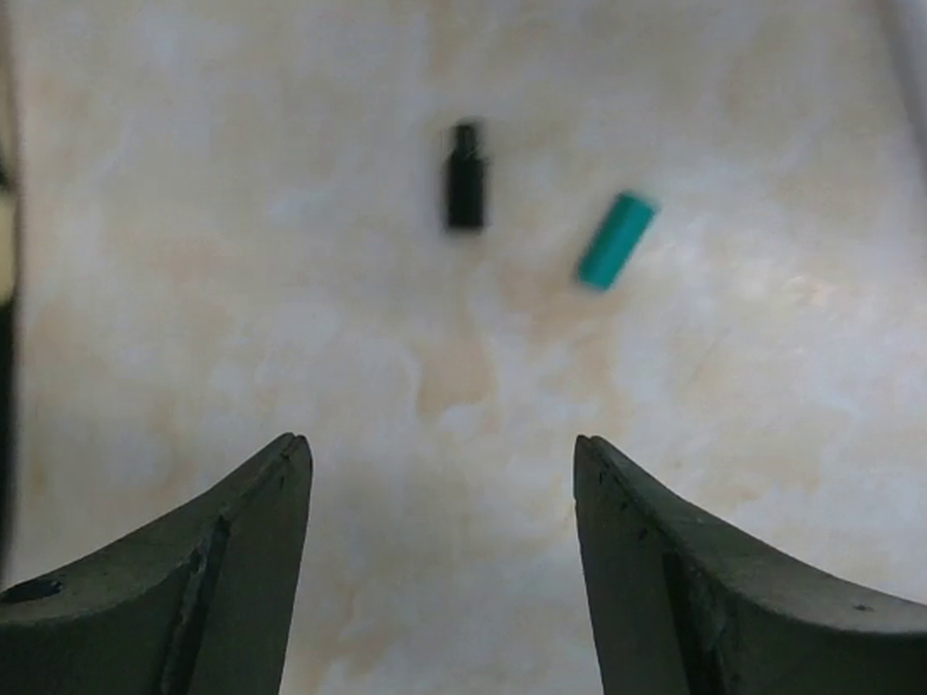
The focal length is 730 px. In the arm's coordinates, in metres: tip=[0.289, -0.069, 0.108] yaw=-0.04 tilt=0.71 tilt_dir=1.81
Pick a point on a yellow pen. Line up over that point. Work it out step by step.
Yellow pen: pixel (921, 9)
Spot straight below the gripper: (508, 366)
Offset right in the image ≈ 0.114 m
Offset up in the image ≈ 0.109 m
Image right, in the arm's axes = (cos(yaw), sin(yaw)) = (cos(-0.04), sin(-0.04)) = (0.999, -0.040)
Image up, in the arm's axes = (-sin(yaw), cos(yaw)) = (0.040, 0.999)
Move = offset right × image right + offset up × image up = 0.114 × (0.999, -0.040) + 0.109 × (0.040, 0.999) = (0.118, 0.104) m
Target = tip + move = (0.289, -0.069) + (0.118, 0.104) = (0.407, 0.035) m
Length of the move = √(0.118² + 0.104²) = 0.157 m
Already lined up (within 0.02 m)? 0.157 ≥ 0.02, so no
